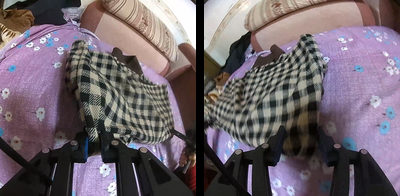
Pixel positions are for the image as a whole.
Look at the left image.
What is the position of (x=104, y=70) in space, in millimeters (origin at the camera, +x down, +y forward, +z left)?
(-65, 215, -15)

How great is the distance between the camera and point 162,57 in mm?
553

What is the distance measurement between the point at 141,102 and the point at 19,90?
0.941 ft

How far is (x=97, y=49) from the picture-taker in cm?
34.8

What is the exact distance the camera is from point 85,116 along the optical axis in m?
0.109

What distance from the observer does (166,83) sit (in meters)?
0.651

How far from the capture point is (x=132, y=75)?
0.320 m

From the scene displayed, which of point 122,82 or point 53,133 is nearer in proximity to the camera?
point 53,133

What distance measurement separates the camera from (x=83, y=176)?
4.79 inches

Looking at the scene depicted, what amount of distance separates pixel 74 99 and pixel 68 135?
0.255ft

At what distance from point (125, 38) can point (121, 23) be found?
9.6cm

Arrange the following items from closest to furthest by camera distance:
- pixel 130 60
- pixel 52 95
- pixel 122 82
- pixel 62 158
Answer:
pixel 62 158 < pixel 52 95 < pixel 122 82 < pixel 130 60

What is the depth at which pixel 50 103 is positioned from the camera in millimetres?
164

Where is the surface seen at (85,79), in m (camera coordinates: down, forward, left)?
(-0.025, 0.124, 0.018)

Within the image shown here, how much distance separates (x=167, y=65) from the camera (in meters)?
0.620

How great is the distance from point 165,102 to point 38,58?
498mm

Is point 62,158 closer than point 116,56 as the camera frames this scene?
Yes
